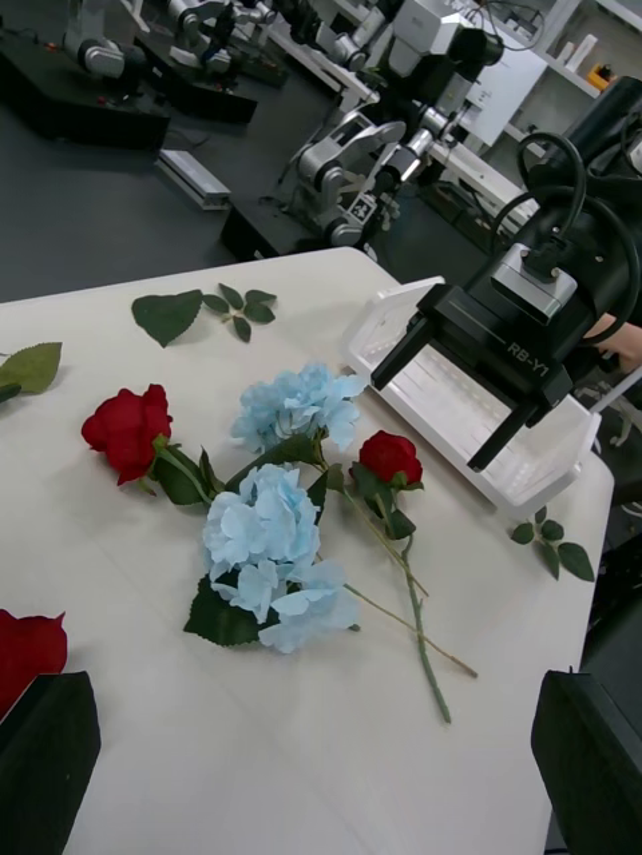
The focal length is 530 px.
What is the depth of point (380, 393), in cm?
74.5
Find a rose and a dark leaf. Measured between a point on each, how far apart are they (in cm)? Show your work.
Rose: pixel (127, 429), depth ≈ 44.2 cm
Dark leaf: pixel (161, 318), depth ≈ 63.3 cm
Difference across the image ≈ 13.7 cm
Depth difference = 63.3 - 44.2 = 19.1 cm
Straight-line distance = √(difference across the image² + depth difference²) = √(13.7² + 19.1²) = 23.5 cm
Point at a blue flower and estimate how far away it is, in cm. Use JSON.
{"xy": [308, 402], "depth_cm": 49.5}
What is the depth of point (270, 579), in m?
0.39
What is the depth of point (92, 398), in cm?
52.0
